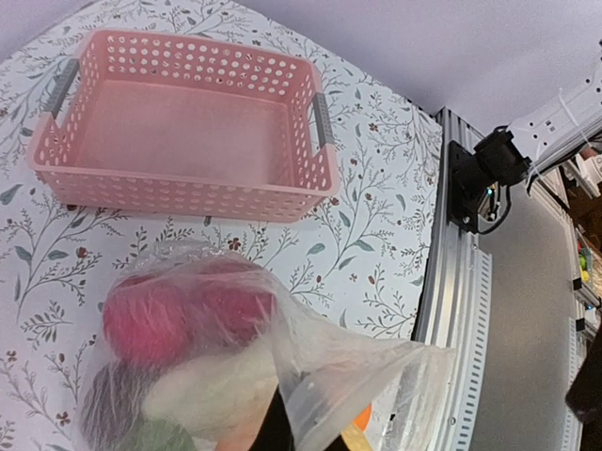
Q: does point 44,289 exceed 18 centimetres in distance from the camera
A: Yes
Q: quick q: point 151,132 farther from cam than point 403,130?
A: No
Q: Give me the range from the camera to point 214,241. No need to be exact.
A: 32 centimetres
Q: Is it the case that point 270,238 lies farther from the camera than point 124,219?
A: Yes
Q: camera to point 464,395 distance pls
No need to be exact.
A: 35 centimetres
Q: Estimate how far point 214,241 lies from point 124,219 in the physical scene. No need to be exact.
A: 10 centimetres
